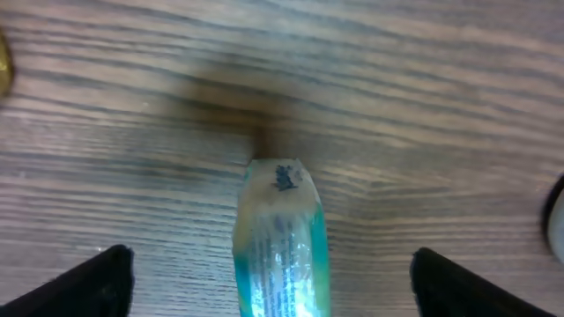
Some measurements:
Looking at this photo, is point (x=508, y=285) or point (x=25, y=18) farther from where the picture was taken? Answer in a sentence. In this photo, of point (x=508, y=285) and point (x=25, y=18), the more distant one is point (x=508, y=285).
Tell me how far into the scene point (x=151, y=48) sits, measured from the camera. Answer in a sentence. Point (x=151, y=48) has a depth from the camera of 11.5cm.
Looking at this photo, what's the depth of point (x=393, y=254)? Answer in a sentence. Seen from the camera, point (x=393, y=254) lies at a depth of 14.5cm.
Work out how far point (x=33, y=52) is from the camera's viewpoint. Answer in a sentence. Point (x=33, y=52) is at a depth of 11.2cm.
Is point (x=510, y=231) farther from the camera than point (x=71, y=180), or is it the other way around? Answer in a sentence. Comparing point (x=510, y=231) with point (x=71, y=180), the object at greater depth is point (x=510, y=231).
How far do you reckon point (x=151, y=48) is from point (x=71, y=180)? Answer in a sentence. Going straight from point (x=151, y=48) to point (x=71, y=180) covers 6.8cm.
